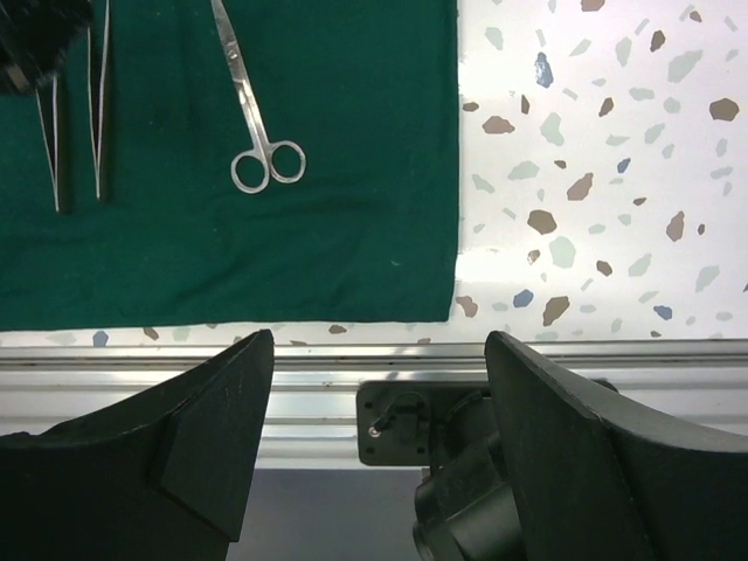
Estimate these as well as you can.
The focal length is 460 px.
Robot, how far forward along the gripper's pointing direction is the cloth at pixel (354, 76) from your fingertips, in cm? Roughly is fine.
I'd say 22 centimetres.

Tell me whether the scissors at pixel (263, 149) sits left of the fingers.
Yes

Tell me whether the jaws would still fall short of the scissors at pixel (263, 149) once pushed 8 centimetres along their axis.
Yes

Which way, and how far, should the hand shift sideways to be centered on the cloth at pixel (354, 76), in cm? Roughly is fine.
Estimate: 2 centimetres to the left.

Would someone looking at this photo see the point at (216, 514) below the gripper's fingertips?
Yes.

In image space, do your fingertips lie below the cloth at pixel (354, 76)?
Yes.

